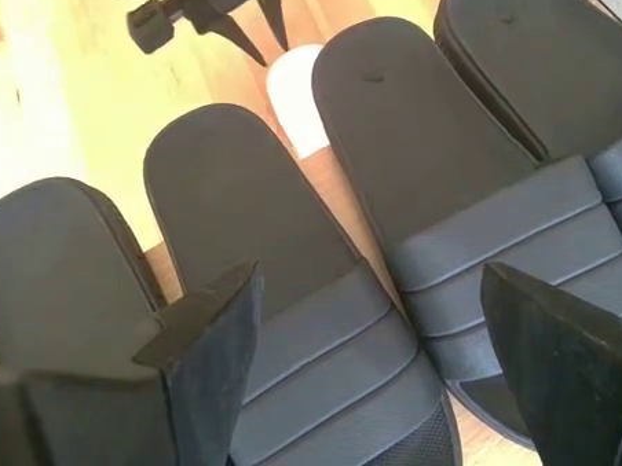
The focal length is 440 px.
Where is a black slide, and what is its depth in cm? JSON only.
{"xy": [467, 206], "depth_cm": 17.6}
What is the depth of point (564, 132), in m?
0.21
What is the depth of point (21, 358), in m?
0.21
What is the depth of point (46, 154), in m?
0.44
